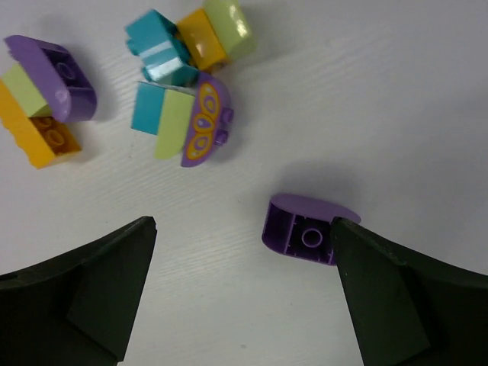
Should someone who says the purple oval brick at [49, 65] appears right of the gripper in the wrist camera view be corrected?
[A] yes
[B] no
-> A
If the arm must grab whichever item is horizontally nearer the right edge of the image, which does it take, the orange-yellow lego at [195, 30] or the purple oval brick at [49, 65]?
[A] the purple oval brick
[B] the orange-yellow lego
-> B
